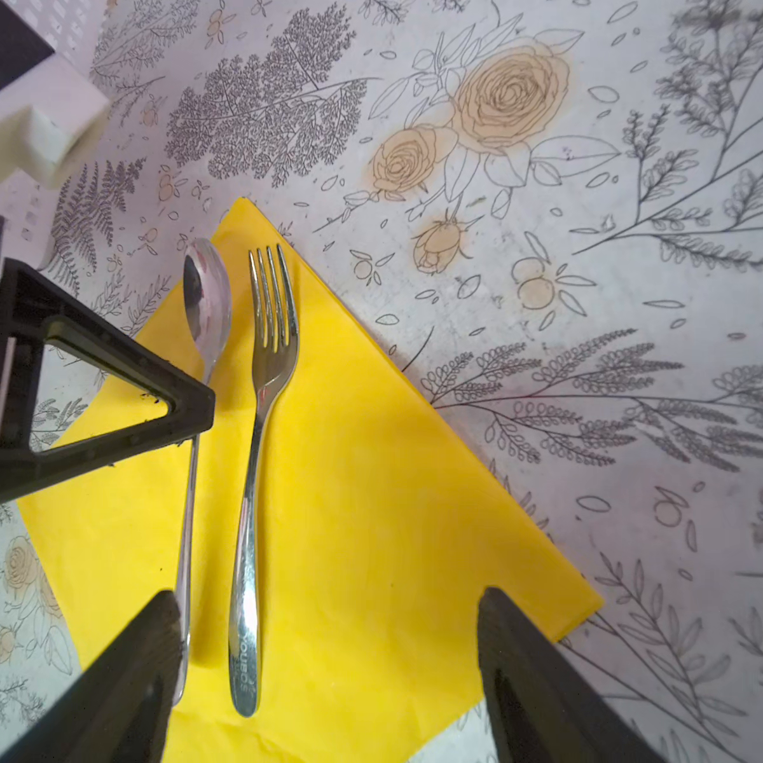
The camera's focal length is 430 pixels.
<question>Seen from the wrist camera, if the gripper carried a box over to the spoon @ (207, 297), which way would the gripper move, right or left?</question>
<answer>left</answer>
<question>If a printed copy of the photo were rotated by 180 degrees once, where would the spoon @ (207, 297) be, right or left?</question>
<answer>right</answer>
